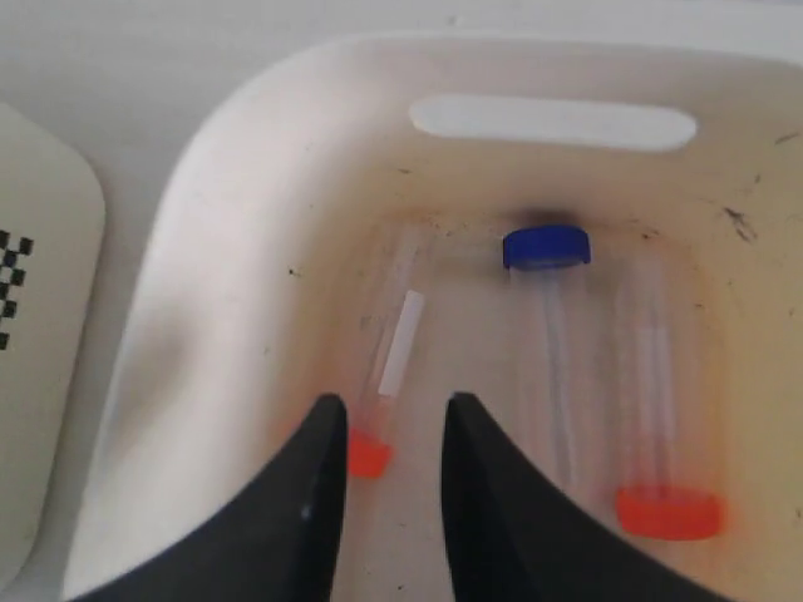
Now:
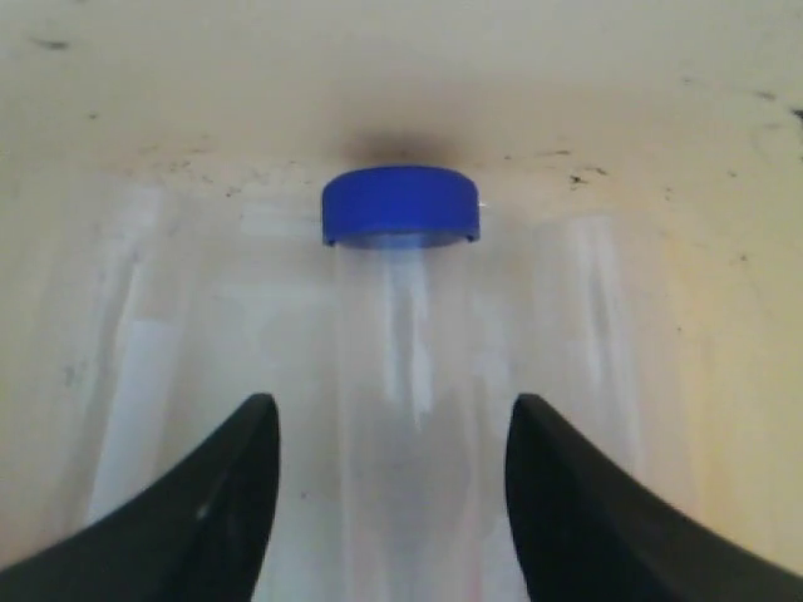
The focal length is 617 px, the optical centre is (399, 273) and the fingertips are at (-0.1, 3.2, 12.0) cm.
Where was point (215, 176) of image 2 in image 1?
[442, 224]
